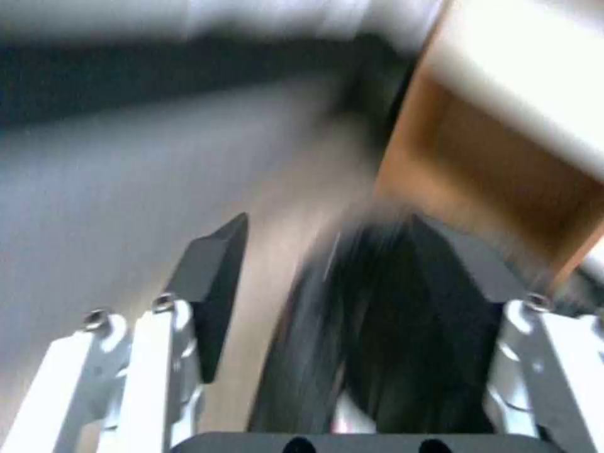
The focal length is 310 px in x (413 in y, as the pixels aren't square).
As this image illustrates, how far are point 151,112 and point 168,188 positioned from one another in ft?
0.305

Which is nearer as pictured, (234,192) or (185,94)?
(185,94)

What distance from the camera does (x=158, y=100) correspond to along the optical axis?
12.60 inches

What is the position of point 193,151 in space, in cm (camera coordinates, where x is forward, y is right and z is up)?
(40.2, -14.3, 7.6)

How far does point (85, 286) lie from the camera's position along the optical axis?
34.4 centimetres

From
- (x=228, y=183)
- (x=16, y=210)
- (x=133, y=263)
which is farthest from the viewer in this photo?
(x=228, y=183)

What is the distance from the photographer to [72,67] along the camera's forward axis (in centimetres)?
23.8

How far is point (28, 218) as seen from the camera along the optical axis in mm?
282

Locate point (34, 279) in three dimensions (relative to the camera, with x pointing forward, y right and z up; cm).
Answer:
(29.9, -26.2, -3.6)

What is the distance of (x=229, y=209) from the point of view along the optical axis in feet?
1.768

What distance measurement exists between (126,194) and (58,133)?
92 mm

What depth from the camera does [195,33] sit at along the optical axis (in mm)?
293

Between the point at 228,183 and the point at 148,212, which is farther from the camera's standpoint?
the point at 228,183

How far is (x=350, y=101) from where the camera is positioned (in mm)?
682

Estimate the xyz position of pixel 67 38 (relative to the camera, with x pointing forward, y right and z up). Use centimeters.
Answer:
(22.0, -16.9, 10.3)

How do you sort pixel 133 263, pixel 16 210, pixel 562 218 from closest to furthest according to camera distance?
pixel 16 210 → pixel 133 263 → pixel 562 218

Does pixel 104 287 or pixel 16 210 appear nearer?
pixel 16 210

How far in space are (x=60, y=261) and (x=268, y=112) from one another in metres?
0.303

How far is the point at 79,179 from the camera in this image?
0.303 m

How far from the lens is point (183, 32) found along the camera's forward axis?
0.284 m

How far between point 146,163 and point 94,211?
66mm

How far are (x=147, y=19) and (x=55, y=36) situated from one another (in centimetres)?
6.4
